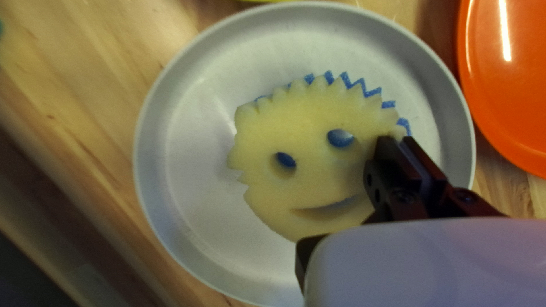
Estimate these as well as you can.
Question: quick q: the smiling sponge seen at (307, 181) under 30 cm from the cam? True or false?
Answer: True.

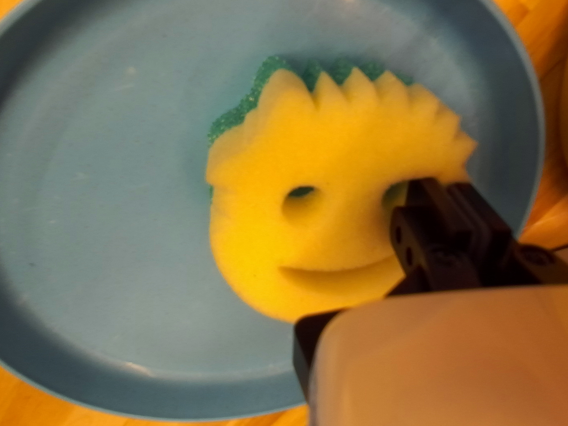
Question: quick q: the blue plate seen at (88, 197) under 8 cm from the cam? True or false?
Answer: False.

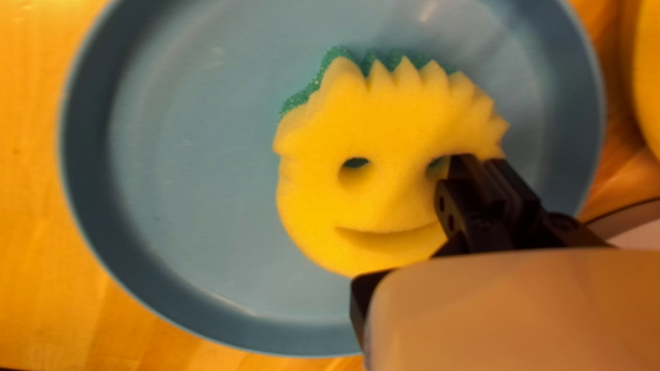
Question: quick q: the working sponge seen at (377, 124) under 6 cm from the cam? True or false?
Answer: False.

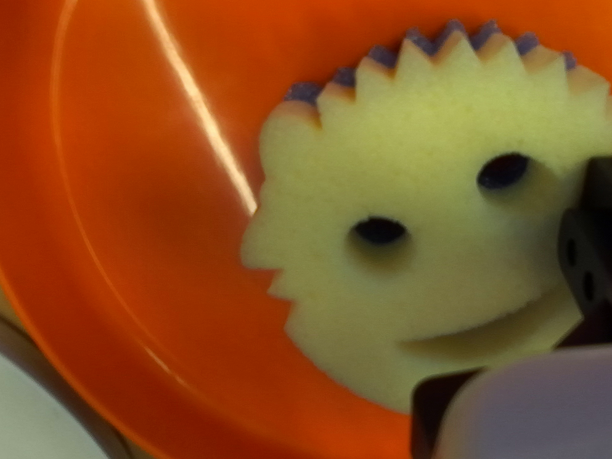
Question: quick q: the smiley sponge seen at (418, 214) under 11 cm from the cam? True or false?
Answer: False.

